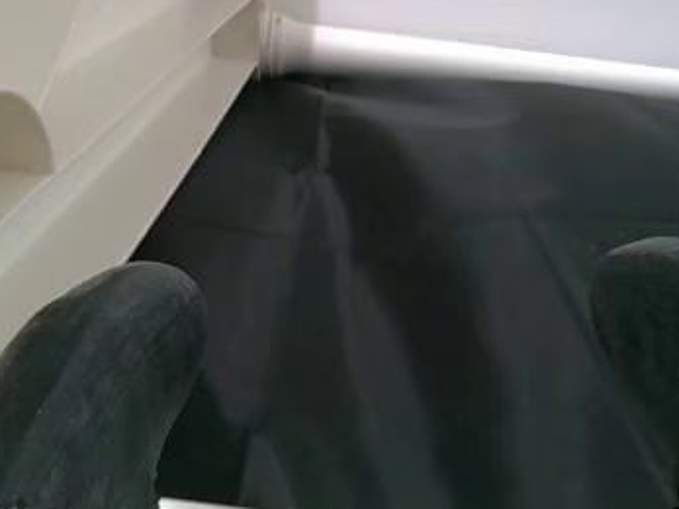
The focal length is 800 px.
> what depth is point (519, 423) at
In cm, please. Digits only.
22.9
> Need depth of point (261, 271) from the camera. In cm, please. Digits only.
29.9
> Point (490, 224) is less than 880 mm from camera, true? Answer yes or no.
yes
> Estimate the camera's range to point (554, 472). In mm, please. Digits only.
212
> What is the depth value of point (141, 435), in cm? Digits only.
8.0
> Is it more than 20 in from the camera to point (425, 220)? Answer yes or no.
no
